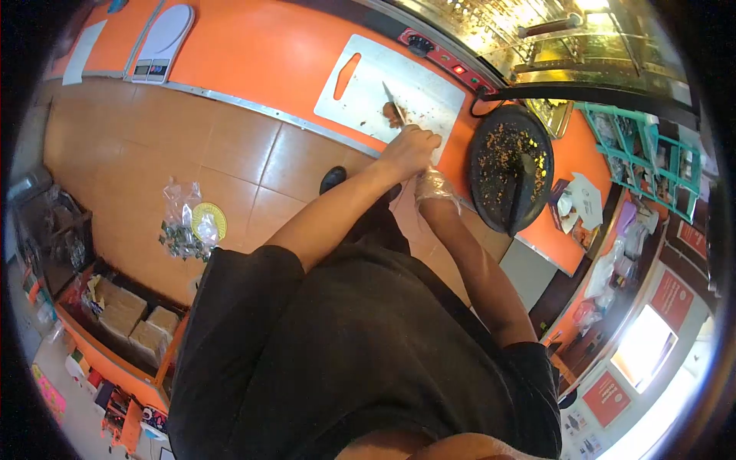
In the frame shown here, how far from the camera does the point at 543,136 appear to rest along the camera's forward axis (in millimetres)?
493

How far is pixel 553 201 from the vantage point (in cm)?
59.8

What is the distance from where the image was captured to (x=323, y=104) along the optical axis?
0.412 metres

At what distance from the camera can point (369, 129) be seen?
17.73 inches

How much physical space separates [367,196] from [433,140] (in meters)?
0.173

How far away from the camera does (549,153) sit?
1.681 ft

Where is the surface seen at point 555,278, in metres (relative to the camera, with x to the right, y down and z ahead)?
(1.186, 0.268, 1.092)

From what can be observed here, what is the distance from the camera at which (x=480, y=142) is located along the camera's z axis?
18.54 inches

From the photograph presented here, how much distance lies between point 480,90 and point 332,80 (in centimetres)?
32.5

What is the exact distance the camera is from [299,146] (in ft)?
3.790

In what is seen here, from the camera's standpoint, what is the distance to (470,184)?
19.63 inches

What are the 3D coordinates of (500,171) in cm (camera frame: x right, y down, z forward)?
(35.1, -16.7, 52.2)

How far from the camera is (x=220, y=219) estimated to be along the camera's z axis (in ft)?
3.957

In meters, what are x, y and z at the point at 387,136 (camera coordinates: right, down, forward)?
(0.046, -0.209, 0.465)
